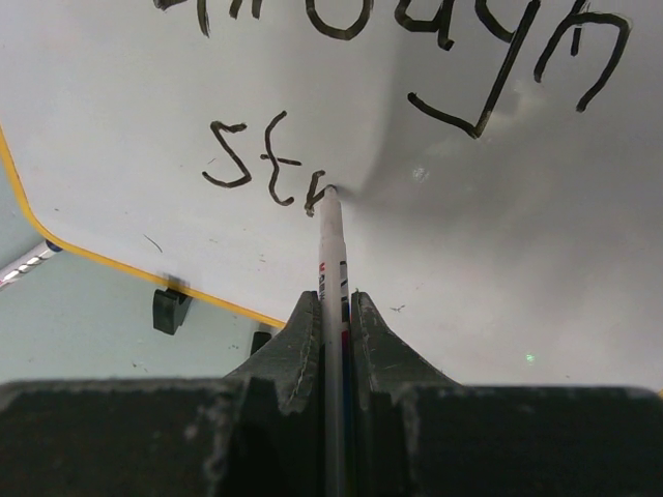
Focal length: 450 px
<question>How far does the surface at (311, 163) sit from the surface at (123, 368)? Round it.</question>
<answer>19 cm</answer>
<question>Can you tell if the surface at (539, 461) is more than 5 cm away from the camera? Write 1 for yes and 0 for no.</question>
<answer>0</answer>
<question>Any idea how far the surface at (496, 372) is from the surface at (297, 30)? Round it.</question>
<answer>19 cm</answer>
<question>Which object has the greater depth, the surface at (123, 368) or the surface at (347, 316)?</question>
<answer>the surface at (123, 368)</answer>
<question>camera to the surface at (496, 372) distance pls
Round it.</question>
<answer>23 cm</answer>
<question>From the camera's point of view, which is nearer: the surface at (297, 30) or the surface at (656, 35)?</question>
<answer>the surface at (656, 35)</answer>
<question>What's the camera's distance to the surface at (311, 163)? Round it.</question>
<answer>18 cm</answer>
<question>If you stretched a string from the surface at (656, 35) straight to the surface at (539, 461), how long would it be? Round it.</question>
<answer>14 cm</answer>
